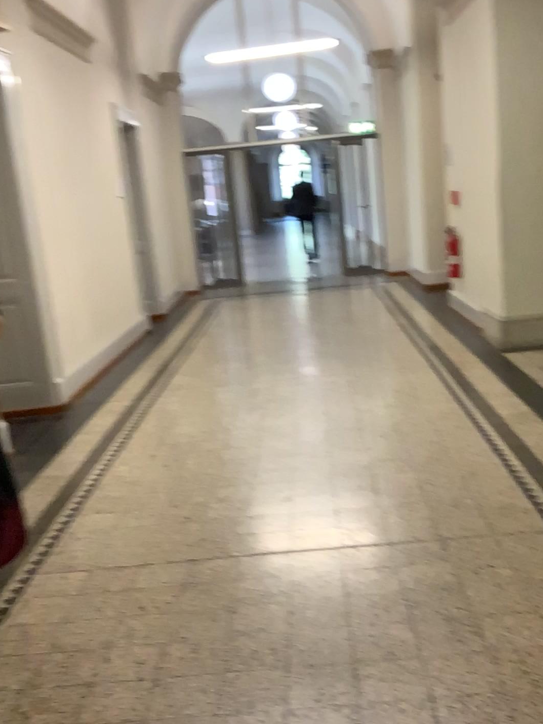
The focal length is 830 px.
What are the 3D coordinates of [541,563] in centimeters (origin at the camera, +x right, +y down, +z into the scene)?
(96, 72, 294)

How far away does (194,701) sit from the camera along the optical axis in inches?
93.4

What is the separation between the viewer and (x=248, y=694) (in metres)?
2.38

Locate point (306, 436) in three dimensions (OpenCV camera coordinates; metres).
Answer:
(0.20, 0.43, 4.77)

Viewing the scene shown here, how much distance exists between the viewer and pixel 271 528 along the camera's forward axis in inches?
139

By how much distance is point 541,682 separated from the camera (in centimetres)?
228

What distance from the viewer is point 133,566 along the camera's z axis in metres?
3.30

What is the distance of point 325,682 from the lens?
2398mm

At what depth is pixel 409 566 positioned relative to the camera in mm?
3039

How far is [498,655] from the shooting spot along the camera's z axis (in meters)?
2.43

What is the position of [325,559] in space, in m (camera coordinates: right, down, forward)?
(0.21, 0.76, 3.18)

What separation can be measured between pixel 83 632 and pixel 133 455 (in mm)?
1968

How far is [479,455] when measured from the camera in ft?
13.5
